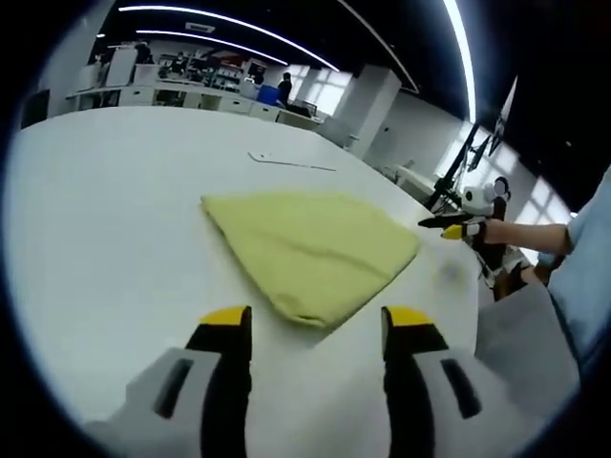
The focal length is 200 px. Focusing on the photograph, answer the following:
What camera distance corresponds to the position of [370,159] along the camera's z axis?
16.807 ft

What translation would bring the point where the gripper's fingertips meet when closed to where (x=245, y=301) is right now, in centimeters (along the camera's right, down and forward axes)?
(-5.7, 1.6, 3.4)

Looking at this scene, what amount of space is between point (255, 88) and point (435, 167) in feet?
13.721

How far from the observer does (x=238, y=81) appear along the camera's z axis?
4.966 m

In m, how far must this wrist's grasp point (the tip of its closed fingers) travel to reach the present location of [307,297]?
0.063

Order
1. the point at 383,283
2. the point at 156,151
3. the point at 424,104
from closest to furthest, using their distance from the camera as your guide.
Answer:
the point at 383,283 < the point at 156,151 < the point at 424,104

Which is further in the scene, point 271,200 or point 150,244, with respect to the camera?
point 271,200

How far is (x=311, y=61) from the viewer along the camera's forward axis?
5.205 metres

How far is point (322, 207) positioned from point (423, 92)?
5.447m

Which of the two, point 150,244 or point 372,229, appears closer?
point 150,244

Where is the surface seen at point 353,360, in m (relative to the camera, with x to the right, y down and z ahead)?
(0.035, 0.121, 0.147)

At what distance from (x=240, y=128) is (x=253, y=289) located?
645 mm

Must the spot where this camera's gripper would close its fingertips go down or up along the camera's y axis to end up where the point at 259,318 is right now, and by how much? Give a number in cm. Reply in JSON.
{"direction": "down", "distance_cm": 2.8}

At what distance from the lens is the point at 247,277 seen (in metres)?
0.180

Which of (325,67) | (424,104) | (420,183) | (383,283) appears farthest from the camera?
(325,67)

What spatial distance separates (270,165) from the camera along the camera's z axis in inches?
17.24

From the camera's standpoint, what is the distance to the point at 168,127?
1.318 feet

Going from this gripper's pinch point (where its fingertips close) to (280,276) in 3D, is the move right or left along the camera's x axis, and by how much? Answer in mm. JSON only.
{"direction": "left", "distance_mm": 31}

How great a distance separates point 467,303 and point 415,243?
0.185m

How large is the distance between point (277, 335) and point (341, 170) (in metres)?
0.602

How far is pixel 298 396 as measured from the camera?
10.6cm

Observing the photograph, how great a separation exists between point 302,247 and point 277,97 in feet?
8.789

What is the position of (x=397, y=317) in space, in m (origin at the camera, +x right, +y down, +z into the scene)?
(0.045, 0.051, 0.094)

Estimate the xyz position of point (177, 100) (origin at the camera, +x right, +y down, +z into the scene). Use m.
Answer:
(-3.011, -2.705, 3.003)

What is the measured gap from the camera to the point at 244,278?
6.98 inches

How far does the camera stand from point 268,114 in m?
2.204

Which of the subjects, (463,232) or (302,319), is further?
(463,232)
